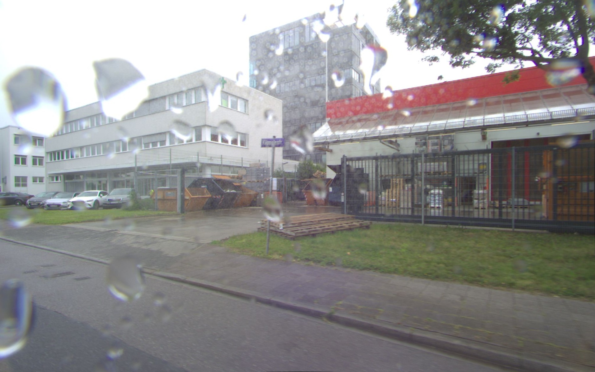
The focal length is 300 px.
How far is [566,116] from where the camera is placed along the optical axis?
16.1 m

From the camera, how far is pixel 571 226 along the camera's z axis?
27.7 ft

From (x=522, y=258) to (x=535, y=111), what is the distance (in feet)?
61.5

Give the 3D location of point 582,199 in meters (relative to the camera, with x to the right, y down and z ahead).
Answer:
(8.25, 0.21, 8.81)

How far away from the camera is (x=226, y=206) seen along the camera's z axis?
845 inches

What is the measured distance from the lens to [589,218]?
28.9ft

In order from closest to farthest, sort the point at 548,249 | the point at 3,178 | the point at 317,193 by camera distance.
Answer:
the point at 548,249 → the point at 317,193 → the point at 3,178

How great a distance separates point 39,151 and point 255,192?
5738cm

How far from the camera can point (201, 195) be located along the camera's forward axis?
19.2 metres

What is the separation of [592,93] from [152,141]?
35.4m

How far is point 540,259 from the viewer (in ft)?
20.2

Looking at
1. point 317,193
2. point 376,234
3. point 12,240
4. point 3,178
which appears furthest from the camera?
point 3,178

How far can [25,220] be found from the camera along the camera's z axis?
618 inches

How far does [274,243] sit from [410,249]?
134 inches

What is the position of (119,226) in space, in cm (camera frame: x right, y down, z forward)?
(-734, 138, 1252)

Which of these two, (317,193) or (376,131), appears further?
(317,193)

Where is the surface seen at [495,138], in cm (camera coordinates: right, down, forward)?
(1377, -357, 2116)

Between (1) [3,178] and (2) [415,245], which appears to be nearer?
(2) [415,245]

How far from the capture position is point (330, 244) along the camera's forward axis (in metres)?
7.70

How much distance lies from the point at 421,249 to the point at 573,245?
11.6ft

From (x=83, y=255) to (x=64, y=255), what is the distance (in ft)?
1.71

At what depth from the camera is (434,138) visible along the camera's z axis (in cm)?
2197

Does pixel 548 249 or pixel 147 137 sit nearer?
pixel 548 249
